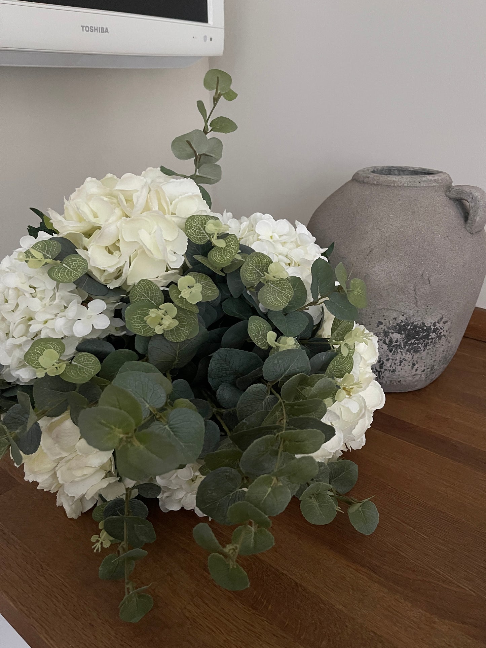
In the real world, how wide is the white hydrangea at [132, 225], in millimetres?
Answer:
Roughly 137 mm.
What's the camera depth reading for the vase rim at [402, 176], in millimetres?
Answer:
Roughly 899 mm.
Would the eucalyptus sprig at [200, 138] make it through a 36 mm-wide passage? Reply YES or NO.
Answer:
NO.
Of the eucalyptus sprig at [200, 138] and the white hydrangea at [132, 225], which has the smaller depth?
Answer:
The white hydrangea.
